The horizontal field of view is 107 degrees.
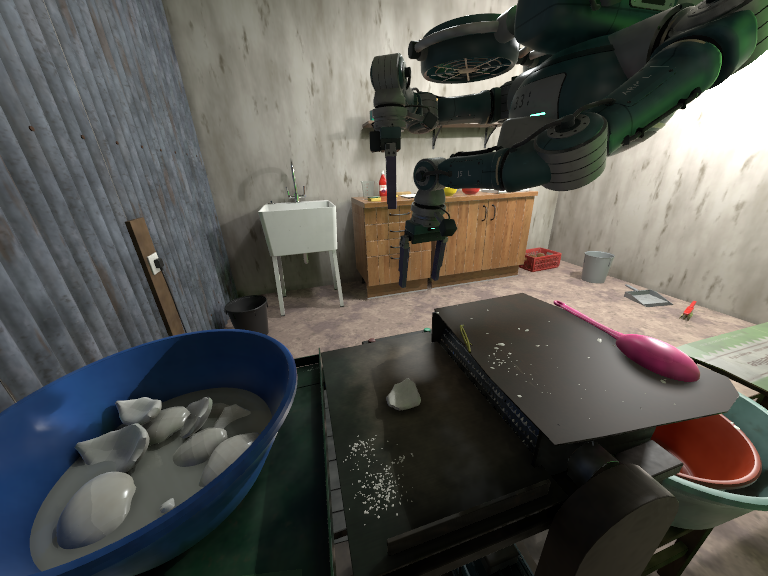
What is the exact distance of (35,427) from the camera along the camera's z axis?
37.1 centimetres

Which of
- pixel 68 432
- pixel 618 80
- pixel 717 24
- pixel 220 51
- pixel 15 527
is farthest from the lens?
pixel 220 51

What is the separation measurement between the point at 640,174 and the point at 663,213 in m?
0.412

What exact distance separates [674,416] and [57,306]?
136.5 centimetres

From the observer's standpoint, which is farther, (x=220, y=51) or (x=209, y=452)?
(x=220, y=51)

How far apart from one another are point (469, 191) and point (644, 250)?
5.646 feet

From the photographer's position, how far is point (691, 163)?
7.275ft

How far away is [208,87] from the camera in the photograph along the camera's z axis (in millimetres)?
2148

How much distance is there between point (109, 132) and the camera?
3.772ft

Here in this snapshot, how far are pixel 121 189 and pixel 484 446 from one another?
5.186ft

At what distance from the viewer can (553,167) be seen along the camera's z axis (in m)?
0.380

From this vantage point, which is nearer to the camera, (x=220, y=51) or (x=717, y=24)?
(x=717, y=24)

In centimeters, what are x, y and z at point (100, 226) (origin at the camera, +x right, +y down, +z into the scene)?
(-102.1, -22.2, 102.1)

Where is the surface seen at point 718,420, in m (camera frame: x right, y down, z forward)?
(0.796, 0.315, 0.675)

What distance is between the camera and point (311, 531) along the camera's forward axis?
1.097 feet

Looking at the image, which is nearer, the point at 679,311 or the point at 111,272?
the point at 111,272

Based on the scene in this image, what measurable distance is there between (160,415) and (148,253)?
3.756 ft

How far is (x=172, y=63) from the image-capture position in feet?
6.416

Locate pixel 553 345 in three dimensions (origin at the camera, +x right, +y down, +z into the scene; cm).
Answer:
(27.2, 9.2, 45.5)

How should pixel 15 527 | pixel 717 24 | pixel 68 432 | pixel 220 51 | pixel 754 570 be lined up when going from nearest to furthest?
pixel 15 527
pixel 717 24
pixel 68 432
pixel 754 570
pixel 220 51

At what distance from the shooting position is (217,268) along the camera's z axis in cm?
225.5

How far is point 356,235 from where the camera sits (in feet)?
8.977

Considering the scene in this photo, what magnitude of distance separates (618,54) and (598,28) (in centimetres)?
8.0
